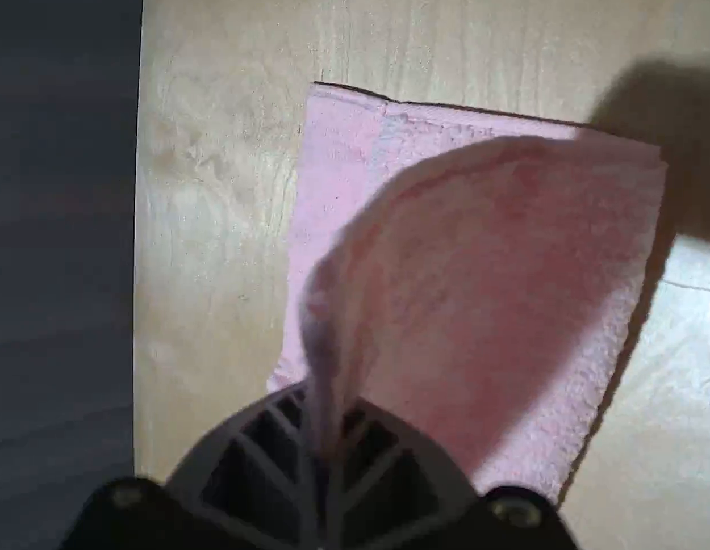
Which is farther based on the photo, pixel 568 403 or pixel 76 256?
pixel 76 256

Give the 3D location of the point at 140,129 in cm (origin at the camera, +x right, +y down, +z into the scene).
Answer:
(-18.4, -12.4, 45.3)

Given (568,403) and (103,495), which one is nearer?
(103,495)

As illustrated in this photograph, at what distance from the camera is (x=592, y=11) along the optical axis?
0.591 ft

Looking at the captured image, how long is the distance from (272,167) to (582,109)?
0.187 metres

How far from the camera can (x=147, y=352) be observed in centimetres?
51.8

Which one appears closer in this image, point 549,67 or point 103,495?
point 103,495

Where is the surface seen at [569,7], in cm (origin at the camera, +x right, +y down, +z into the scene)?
(7.7, -9.4, 18.5)

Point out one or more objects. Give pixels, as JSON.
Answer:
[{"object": "pink towel", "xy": [484, 274]}]

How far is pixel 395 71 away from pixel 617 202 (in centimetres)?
12.0

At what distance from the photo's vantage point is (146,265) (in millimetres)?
488

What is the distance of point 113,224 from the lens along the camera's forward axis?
1.037 m

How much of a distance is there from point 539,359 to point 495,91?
103 millimetres

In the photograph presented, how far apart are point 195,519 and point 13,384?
3.842ft

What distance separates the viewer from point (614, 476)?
20.4 centimetres

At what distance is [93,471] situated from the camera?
1.245 metres

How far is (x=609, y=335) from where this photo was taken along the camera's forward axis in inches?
7.32

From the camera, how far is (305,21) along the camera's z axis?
28.4 cm
